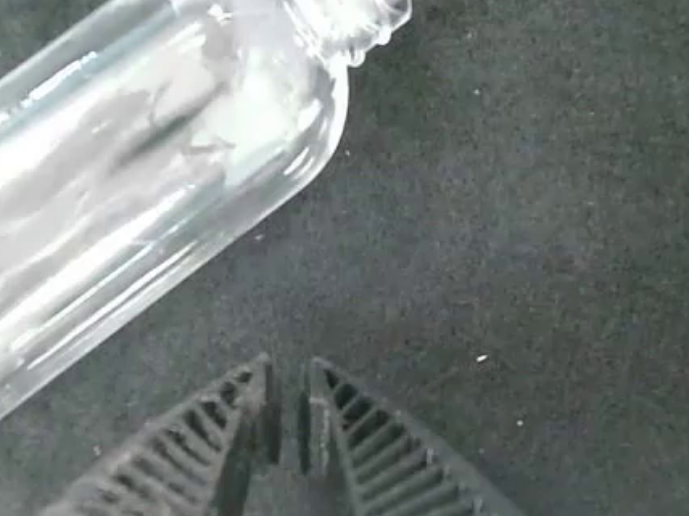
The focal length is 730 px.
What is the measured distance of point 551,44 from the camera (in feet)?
0.452

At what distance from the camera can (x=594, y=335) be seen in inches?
5.34

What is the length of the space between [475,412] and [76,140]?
85mm

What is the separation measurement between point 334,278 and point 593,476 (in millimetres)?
60

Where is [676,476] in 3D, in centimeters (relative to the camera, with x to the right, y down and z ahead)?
(6.1, 4.0, 13.4)

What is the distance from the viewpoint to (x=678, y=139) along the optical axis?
5.39 inches

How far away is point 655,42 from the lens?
0.138 m

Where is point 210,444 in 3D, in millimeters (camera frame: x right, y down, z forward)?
(-20, 28, 106)

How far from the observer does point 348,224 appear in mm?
137

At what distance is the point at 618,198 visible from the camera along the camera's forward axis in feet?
0.447

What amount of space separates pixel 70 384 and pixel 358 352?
0.055 m

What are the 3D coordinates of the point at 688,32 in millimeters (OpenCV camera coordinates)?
(63, -42, 138)

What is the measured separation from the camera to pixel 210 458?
10.3cm

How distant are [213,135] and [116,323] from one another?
0.135 feet

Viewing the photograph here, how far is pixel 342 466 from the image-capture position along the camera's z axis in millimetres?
103

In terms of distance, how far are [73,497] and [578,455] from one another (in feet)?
0.290

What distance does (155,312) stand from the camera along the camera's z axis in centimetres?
13.7

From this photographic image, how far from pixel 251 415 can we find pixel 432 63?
73 mm
